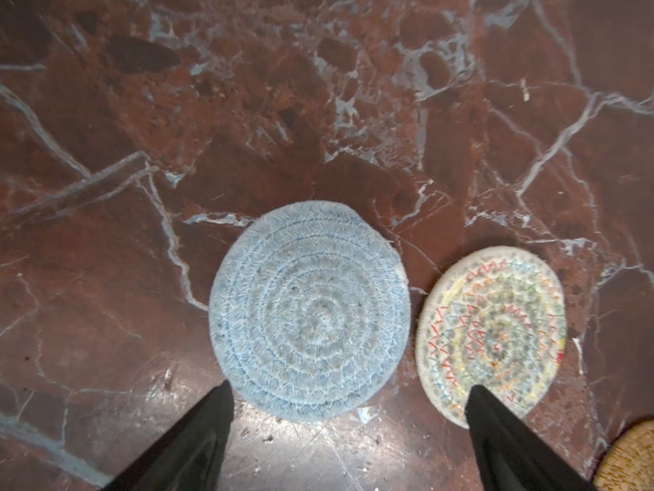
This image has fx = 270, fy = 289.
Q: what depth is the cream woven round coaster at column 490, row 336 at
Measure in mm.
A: Roughly 159 mm.
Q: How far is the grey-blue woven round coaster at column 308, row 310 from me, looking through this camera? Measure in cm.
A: About 14.4 cm.
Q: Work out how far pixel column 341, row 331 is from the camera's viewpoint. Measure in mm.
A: I'd say 148 mm.
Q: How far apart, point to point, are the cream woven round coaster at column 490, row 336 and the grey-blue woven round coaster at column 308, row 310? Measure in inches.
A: My estimate is 4.4 in.
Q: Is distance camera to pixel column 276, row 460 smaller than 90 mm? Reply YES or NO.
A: NO.
